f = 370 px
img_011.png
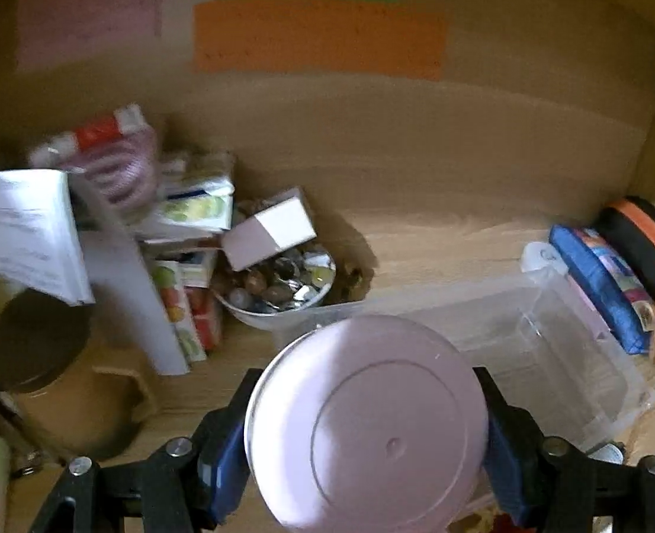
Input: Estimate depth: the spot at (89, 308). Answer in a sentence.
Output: It's 7.6 in away.
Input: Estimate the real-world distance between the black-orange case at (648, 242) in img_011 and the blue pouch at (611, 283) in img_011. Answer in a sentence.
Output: It comes to 2.8 in.
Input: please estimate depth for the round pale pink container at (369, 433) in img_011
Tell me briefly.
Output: Roughly 2.9 in.
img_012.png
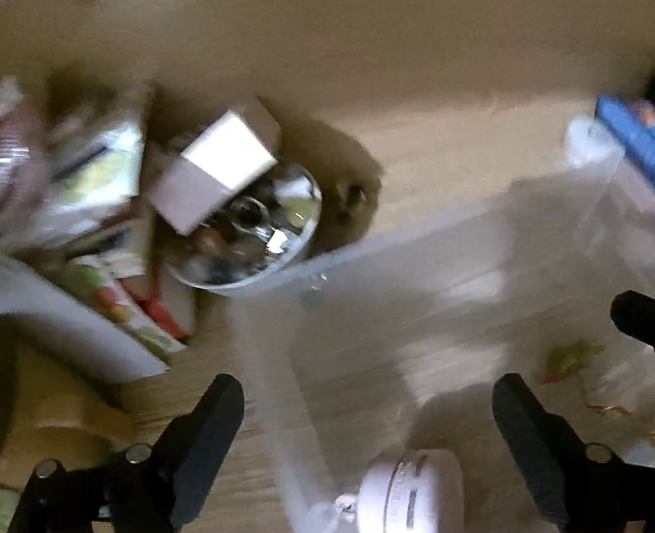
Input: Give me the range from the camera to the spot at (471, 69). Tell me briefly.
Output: Approximately 9.0 in.
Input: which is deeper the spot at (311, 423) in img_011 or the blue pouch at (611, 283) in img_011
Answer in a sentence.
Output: The more distant is the blue pouch at (611, 283) in img_011.
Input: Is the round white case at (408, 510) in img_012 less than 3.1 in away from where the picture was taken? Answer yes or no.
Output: No
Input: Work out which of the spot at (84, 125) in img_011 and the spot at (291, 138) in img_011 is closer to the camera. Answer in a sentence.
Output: The spot at (84, 125) in img_011 is the nearer one.
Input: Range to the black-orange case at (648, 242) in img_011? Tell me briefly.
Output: Around 11.2 in.
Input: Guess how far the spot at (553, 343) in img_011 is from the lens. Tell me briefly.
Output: Somewhere near 11.5 in.
